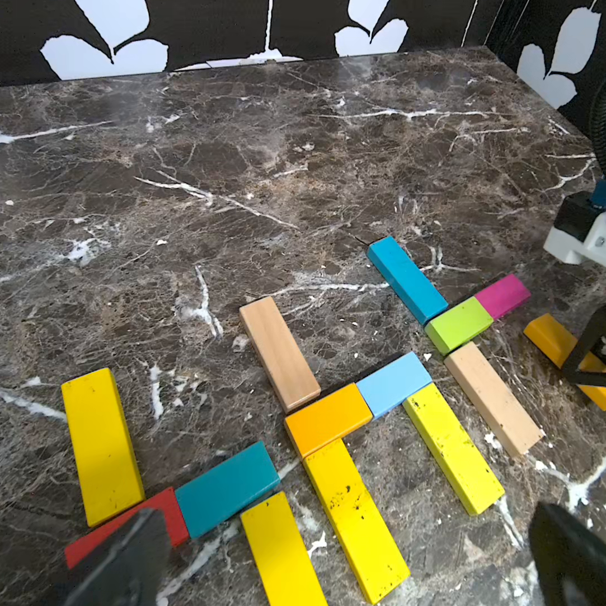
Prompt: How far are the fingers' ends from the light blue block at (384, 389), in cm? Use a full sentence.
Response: The gap between the jaw tips and the light blue block at (384, 389) is about 20.6 cm.

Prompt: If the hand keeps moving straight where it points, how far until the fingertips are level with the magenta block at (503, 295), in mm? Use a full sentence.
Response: In the gripper's forward direction, the gap from the tips to the magenta block at (503, 295) measures 276 mm.

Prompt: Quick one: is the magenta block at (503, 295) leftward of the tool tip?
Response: no

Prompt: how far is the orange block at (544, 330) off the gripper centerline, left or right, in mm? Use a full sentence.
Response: The sideways correction needed to align the end effector with the orange block at (544, 330) is 190 mm to the right.

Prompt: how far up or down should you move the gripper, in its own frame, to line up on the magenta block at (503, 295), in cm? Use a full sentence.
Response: The up/down move of the end effector in its own frame that lines it up with the magenta block at (503, 295) is 7.1 cm down.

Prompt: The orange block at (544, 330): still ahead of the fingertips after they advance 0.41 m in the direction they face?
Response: no

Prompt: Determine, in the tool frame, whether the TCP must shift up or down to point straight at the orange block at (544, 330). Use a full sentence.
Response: In the end effector's frame, pointing straight at the orange block at (544, 330) requires the gripper to move down.

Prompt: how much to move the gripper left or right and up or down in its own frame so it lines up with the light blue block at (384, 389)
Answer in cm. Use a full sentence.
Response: To center the light blue block at (384, 389) on the tool axis, the gripper moves 3.3 cm to the right and 10.0 cm down.

